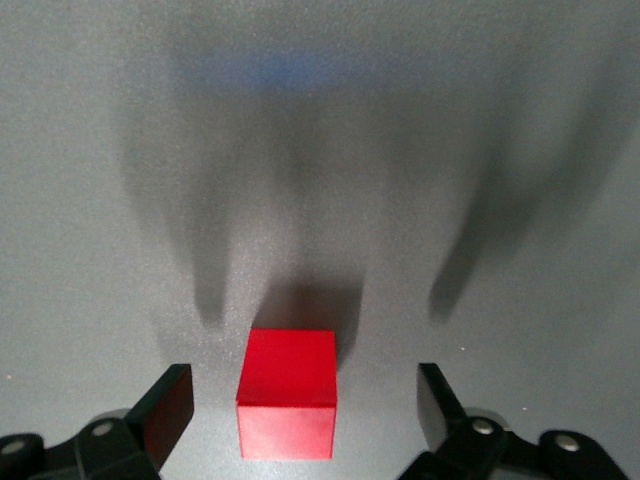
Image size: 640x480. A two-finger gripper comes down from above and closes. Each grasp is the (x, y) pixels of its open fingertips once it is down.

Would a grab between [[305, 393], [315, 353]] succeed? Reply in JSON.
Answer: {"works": false, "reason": "too_narrow"}

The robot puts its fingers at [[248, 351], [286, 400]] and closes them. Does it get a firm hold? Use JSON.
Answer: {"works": false, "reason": "too_narrow"}

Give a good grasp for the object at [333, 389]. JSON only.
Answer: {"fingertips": [[221, 372], [359, 373]]}

